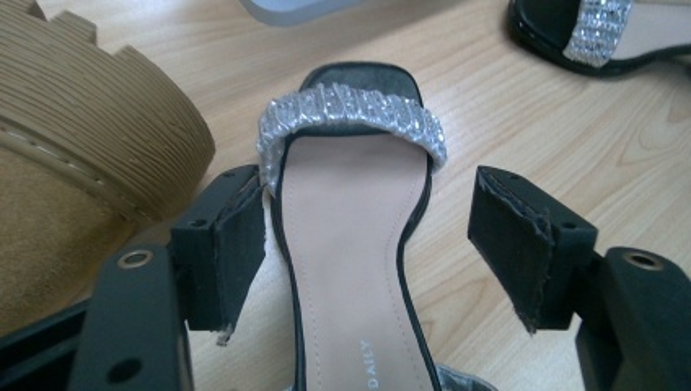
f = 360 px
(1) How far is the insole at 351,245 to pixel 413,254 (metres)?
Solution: Roughly 0.046m in a straight line.
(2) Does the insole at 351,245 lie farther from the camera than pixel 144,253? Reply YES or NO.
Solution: YES
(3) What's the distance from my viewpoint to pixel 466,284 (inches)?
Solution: Somewhere near 7.4in.
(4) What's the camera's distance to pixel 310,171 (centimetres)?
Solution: Pixel 310,171 sits about 18.1cm away.
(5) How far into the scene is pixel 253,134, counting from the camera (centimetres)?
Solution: Its depth is about 20.3cm.
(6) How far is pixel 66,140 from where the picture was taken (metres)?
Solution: I'd say 0.102m.
